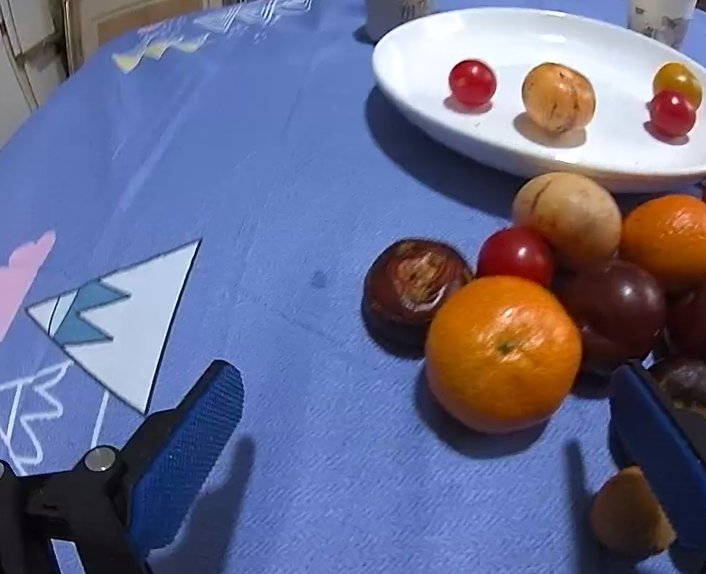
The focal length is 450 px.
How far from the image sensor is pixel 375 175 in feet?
0.753

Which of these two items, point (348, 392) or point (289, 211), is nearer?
point (348, 392)

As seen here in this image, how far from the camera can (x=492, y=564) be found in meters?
0.108

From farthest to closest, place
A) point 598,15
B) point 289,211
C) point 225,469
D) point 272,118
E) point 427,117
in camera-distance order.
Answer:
point 598,15 > point 272,118 > point 289,211 > point 427,117 > point 225,469

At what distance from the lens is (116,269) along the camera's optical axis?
208mm

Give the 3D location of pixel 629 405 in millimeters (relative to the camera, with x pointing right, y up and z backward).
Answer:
(66, -31, -91)

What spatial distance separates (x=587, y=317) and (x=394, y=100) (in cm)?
14.6

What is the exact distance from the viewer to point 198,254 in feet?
0.679

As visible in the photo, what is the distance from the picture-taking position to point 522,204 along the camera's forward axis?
156 millimetres

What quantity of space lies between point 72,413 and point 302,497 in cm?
10.6

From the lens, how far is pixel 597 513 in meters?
0.102

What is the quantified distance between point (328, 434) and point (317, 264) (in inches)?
3.05

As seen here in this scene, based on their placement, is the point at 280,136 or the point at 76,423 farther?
the point at 280,136

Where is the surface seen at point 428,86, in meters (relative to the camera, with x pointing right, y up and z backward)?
(0.048, 0.133, -0.273)

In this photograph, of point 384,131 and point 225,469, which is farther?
point 384,131

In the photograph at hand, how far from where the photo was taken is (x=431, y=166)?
0.230 metres

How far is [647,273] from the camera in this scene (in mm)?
128

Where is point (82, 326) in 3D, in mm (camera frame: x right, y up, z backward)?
(-131, -22, -186)

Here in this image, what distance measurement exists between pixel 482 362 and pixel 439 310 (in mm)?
25

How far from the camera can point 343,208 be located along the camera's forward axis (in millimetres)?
215

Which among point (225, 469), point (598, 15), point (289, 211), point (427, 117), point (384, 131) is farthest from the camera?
point (598, 15)

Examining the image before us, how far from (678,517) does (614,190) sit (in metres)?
0.155

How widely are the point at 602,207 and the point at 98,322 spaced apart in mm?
220
